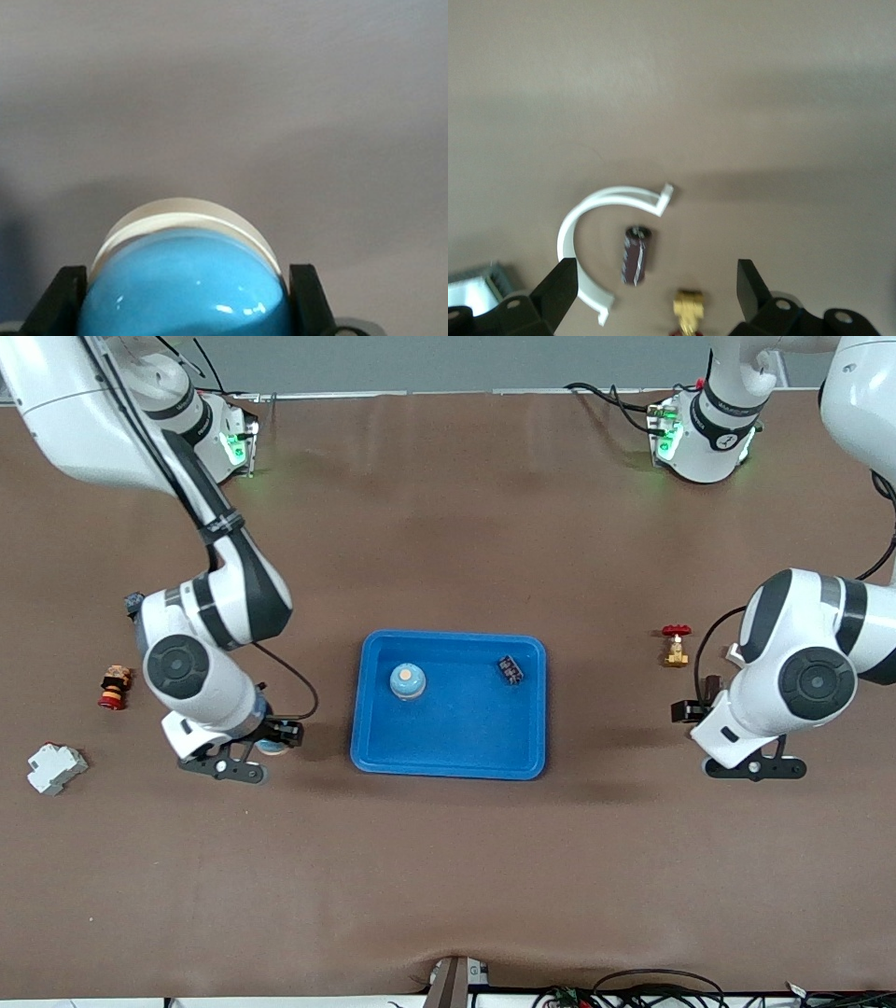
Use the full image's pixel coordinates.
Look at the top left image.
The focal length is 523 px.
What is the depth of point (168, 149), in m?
0.241
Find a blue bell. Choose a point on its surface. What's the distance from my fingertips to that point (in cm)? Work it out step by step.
Where the fingertips would meet: pixel (186, 287), depth: about 16.4 cm
Blue bell: pixel (184, 317), depth: about 12.0 cm
Ahead = object depth - fingertip depth = 12.0 - 16.4 = -4.4 cm
Right of the fingertips: about 0.2 cm
Down from the fingertips: about -0.9 cm
Total distance = sqrt(ahead^2 + right^2 + down^2) = sqrt((-4.4)^2 + 0.2^2 + (-0.9)^2) = 4.5 cm
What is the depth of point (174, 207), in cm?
15.0
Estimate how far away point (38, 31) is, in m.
0.234
